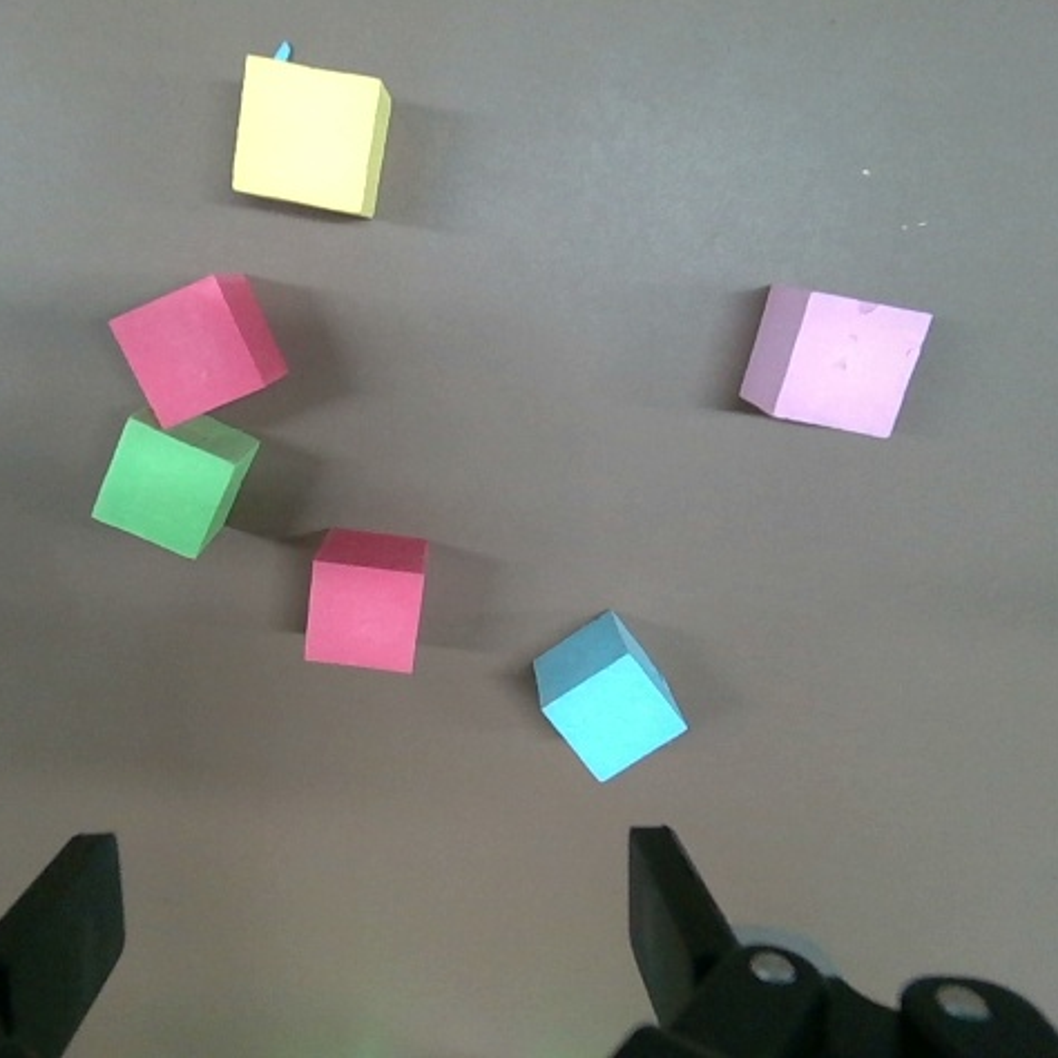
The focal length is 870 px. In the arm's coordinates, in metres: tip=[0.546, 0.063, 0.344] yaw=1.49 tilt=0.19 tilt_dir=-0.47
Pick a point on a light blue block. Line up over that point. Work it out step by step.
Light blue block: pixel (603, 695)
Going straight down, the gripper lands at: (452, 454)
Error right in the image ~ 0.085 m
Error up in the image ~ -0.122 m
Image right, in the arm's axes = (cos(yaw), sin(yaw)) = (cos(1.49), sin(1.49)) = (0.081, 0.997)
Image up, in the arm's axes = (-sin(yaw), cos(yaw)) = (-0.997, 0.081)
Move = error right * image right + error up * image up = 0.085 * (0.081, 0.997) + (-0.122) * (-0.997, 0.081) = (0.129, 0.075) m
Goal = tip + move = (0.546, 0.063) + (0.129, 0.075) = (0.675, 0.138) m
Length of the move = sqrt(0.129**2 + 0.075**2) = 0.149 m
Lined up before moving (within 0.02 m)? 0.149 >= 0.02, so no
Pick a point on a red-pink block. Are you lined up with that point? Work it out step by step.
Red-pink block: pixel (197, 344)
Going straight down, the gripper lands at: (452, 454)
Error right in the image ~ -0.124 m
Error up in the image ~ 0.067 m
Image right, in the arm's axes = (cos(yaw), sin(yaw)) = (cos(1.49), sin(1.49)) = (0.081, 0.997)
Image up, in the arm's axes = (-sin(yaw), cos(yaw)) = (-0.997, 0.081)
Move = error right * image right + error up * image up = -0.124 * (0.081, 0.997) + 0.067 * (-0.997, 0.081) = (-0.077, -0.118) m
Goal = tip + move = (0.546, 0.063) + (-0.077, -0.118) = (0.469, -0.055) m
Length of the move = sqrt((-0.077)**2 + (-0.118)**2) = 0.141 m
Lined up (within 0.02 m)? 0.141 >= 0.02, so no
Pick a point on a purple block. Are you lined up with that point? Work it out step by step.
Purple block: pixel (833, 356)
Going straight down, the gripper lands at: (452, 454)
Error right in the image ~ 0.187 m
Error up in the image ~ 0.061 m
Image right, in the arm's axes = (cos(yaw), sin(yaw)) = (cos(1.49), sin(1.49)) = (0.081, 0.997)
Image up, in the arm's axes = (-sin(yaw), cos(yaw)) = (-0.997, 0.081)
Move = error right * image right + error up * image up = 0.187 * (0.081, 0.997) + 0.061 * (-0.997, 0.081) = (-0.046, 0.191) m
Goal = tip + move = (0.546, 0.063) + (-0.046, 0.191) = (0.500, 0.254) m
Length of the move = sqrt((-0.046)**2 + 0.191**2) = 0.196 m
Lined up (within 0.02 m)? 0.196 >= 0.02, so no
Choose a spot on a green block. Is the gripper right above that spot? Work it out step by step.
Green block: pixel (172, 478)
Going straight down, the gripper lands at: (452, 454)
Error right in the image ~ -0.142 m
Error up in the image ~ -0.001 m
Image right, in the arm's axes = (cos(yaw), sin(yaw)) = (cos(1.49), sin(1.49)) = (0.081, 0.997)
Image up, in the arm's axes = (-sin(yaw), cos(yaw)) = (-0.997, 0.081)
Move = error right * image right + error up * image up = -0.142 * (0.081, 0.997) + (-0.001) * (-0.997, 0.081) = (-0.011, -0.142) m
Goal = tip + move = (0.546, 0.063) + (-0.011, -0.142) = (0.535, -0.079) m
Length of the move = sqrt((-0.011)**2 + (-0.142)**2) = 0.142 m
Lined up (within 0.02 m)? 0.142 >= 0.02, so no
